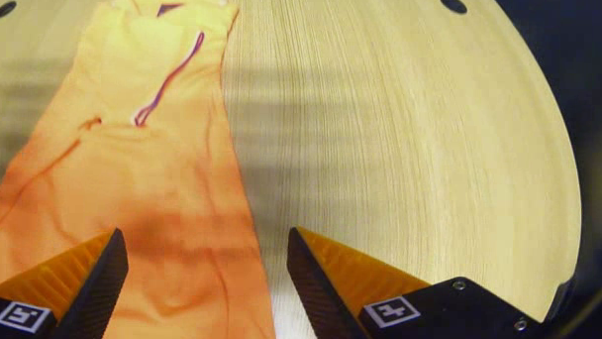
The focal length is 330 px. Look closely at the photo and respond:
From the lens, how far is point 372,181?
1.028 feet

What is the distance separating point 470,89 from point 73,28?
583 mm

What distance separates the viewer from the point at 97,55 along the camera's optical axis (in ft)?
1.054

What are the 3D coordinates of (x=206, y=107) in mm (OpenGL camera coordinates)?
(-100, 74, -321)

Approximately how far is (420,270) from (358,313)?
224 millimetres

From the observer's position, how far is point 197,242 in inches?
10.50

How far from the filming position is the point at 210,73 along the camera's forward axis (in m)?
0.339

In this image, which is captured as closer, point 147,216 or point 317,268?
point 317,268

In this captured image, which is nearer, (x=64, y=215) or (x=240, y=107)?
(x=64, y=215)

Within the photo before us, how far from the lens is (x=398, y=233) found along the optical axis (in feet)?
0.974

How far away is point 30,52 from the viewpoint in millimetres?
309

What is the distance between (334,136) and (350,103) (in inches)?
1.99

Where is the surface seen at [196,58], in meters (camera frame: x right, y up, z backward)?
(-0.122, 0.149, -0.344)

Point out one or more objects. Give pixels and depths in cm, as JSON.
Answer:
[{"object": "round-cornered table", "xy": [404, 137], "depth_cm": 33.8}]

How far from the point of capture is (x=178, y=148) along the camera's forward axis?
29.6 centimetres

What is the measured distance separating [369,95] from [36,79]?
16.94 inches

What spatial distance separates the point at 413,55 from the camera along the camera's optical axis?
389 millimetres

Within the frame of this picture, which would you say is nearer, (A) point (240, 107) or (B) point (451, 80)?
(A) point (240, 107)
